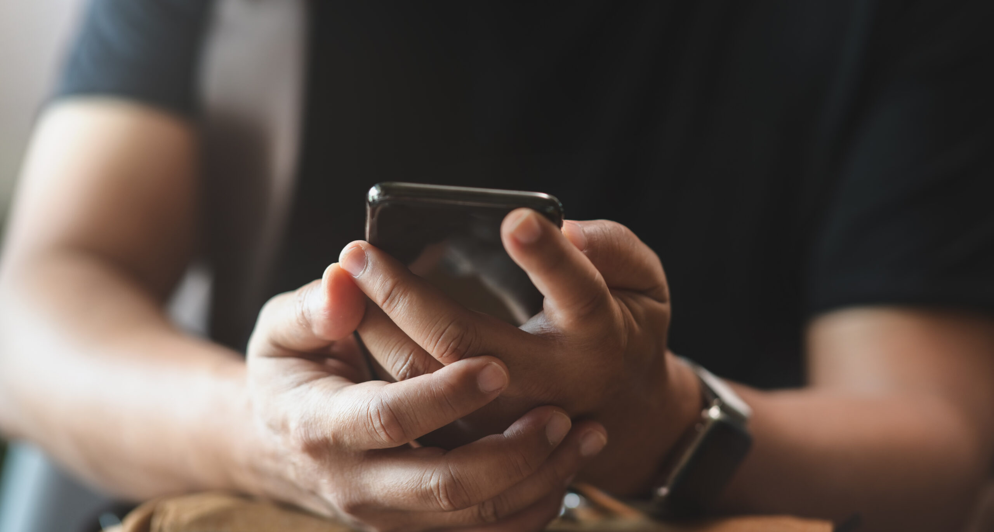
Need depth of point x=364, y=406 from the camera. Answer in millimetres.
About 282 millimetres
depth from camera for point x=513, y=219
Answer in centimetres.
About 23.7 centimetres
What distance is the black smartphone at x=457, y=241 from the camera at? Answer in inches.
About 10.4 inches
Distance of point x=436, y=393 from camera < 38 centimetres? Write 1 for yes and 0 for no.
1
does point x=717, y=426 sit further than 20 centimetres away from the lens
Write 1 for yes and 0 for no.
1
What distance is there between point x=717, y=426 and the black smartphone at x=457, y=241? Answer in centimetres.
About 20.1 centimetres
